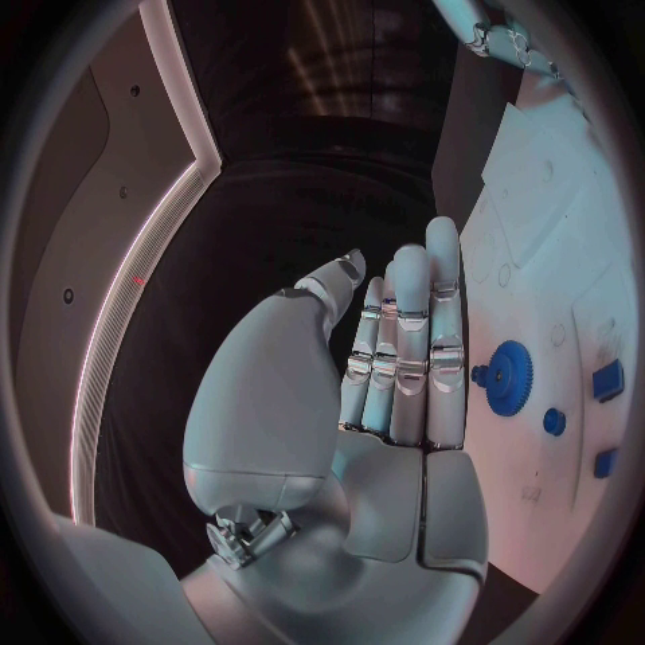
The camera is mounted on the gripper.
Operator: Which sits further from the lens, pixel x=260, y=147 or pixel x=198, y=328?
Robot: pixel x=260, y=147
Operator: Which sits closer to the camera, pixel x=165, y=316 or pixel x=301, y=145, in this frame?
Robot: pixel x=165, y=316
Operator: Tell me the distance from the camera to pixel x=341, y=167.
Robot: about 90.7 cm
Operator: How far into the scene is pixel x=202, y=270, counting from the camera?
Robot: about 80.2 cm
Operator: Can you tell how far pixel x=210, y=288 is from the camera?
Robot: about 75.7 cm
